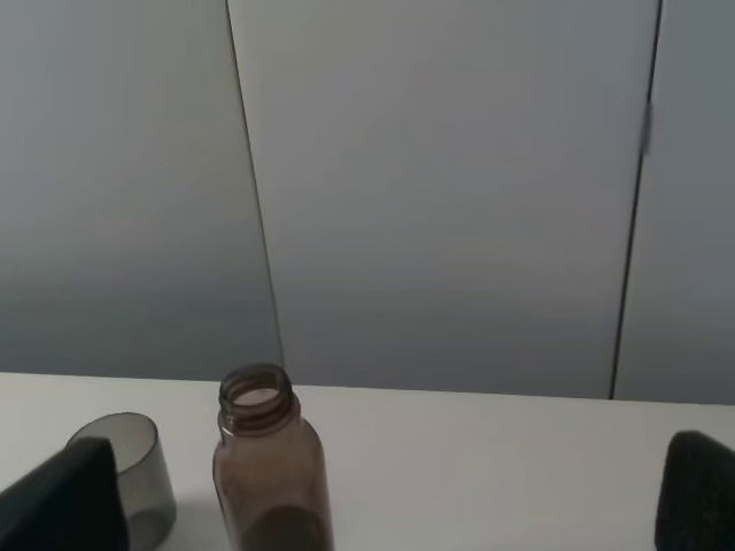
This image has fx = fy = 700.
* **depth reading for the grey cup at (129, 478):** 0.501 metres
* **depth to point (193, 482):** 0.593 metres
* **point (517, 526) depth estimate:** 0.546 metres
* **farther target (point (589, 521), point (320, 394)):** Point (320, 394)
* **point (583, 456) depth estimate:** 0.603 metres
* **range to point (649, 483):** 0.578 metres
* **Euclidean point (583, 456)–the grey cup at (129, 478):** 0.368 metres
